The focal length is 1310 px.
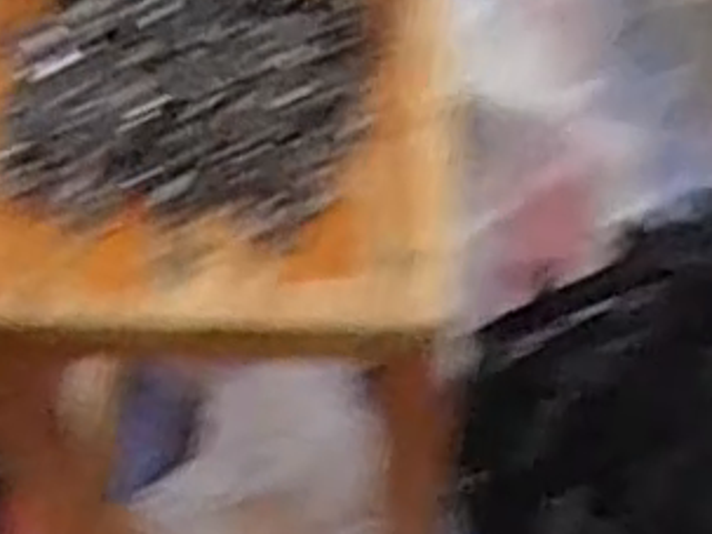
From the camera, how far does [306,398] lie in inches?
28.82

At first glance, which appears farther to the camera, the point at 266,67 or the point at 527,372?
the point at 527,372

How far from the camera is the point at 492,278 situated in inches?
36.85

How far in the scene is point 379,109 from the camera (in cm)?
56.5

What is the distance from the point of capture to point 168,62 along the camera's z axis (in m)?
0.565

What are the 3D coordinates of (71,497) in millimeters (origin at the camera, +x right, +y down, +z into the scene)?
(-171, 139, 784)

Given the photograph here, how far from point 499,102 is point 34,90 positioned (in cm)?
50.6

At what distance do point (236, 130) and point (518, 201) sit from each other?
447 millimetres

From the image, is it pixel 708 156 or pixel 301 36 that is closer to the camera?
pixel 301 36

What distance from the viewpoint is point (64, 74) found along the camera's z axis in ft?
1.819

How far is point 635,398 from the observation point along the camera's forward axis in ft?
2.776

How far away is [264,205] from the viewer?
0.539m

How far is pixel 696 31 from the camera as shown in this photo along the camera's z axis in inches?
38.89

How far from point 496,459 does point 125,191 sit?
424 mm

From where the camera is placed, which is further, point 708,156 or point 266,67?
point 708,156

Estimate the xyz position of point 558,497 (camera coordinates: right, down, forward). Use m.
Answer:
(0.125, 0.143, 0.841)

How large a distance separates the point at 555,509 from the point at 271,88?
38.7cm

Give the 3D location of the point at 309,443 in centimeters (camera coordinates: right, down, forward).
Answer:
(-2.7, 9.7, 73.2)

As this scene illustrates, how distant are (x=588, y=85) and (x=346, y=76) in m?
0.460

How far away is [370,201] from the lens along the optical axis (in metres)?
0.544

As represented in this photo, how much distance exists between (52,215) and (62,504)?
11.83 inches
